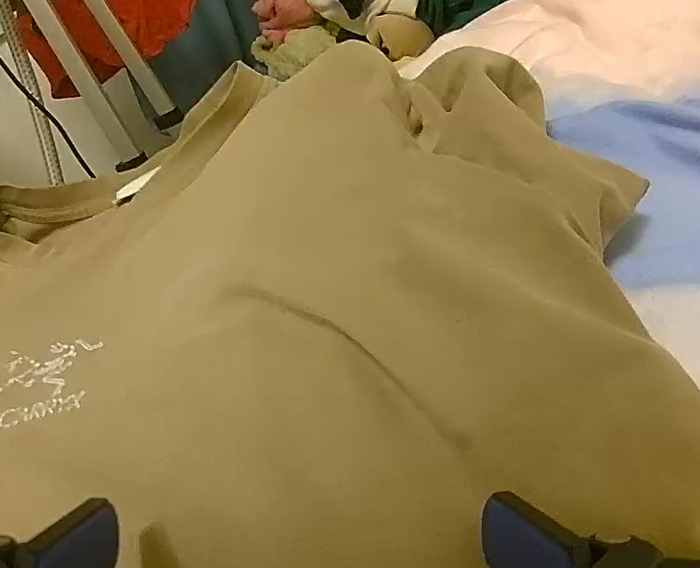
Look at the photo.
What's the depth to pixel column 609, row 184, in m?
0.188 m

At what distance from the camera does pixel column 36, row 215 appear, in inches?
15.4 in

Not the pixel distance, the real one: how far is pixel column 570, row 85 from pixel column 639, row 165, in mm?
81 mm

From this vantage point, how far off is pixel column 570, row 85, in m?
0.290 m

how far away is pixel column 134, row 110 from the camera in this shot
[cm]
101.0 cm

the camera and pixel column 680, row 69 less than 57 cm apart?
yes

